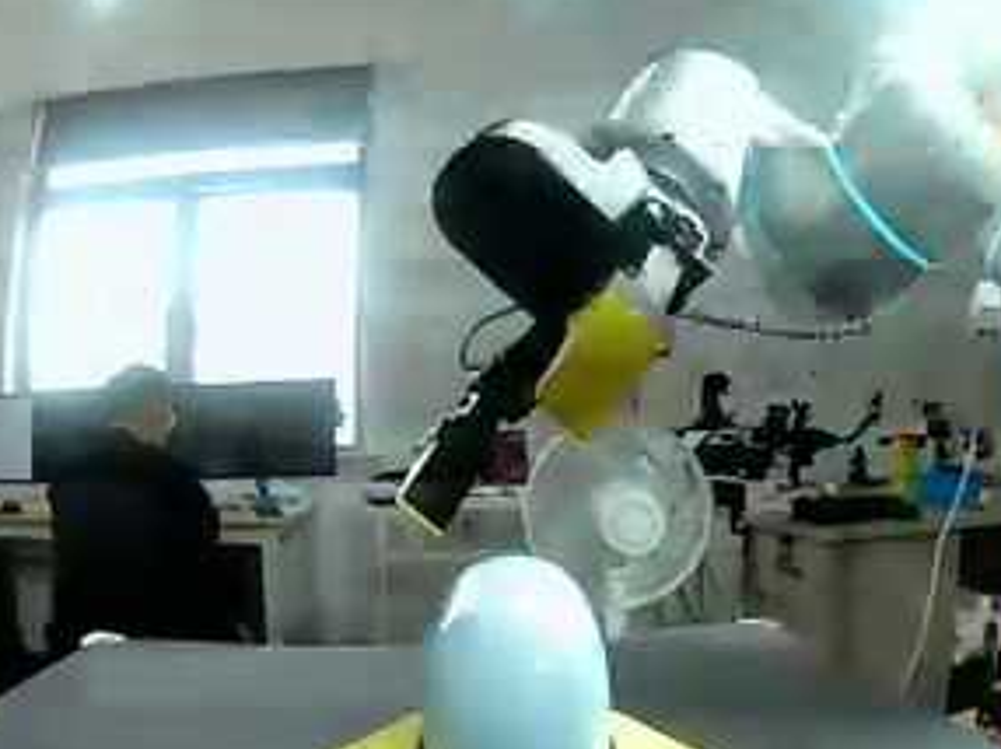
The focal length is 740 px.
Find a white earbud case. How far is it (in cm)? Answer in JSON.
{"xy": [516, 656], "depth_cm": 10.1}
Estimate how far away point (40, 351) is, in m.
2.65
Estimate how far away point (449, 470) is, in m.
0.28
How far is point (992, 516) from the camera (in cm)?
149.9
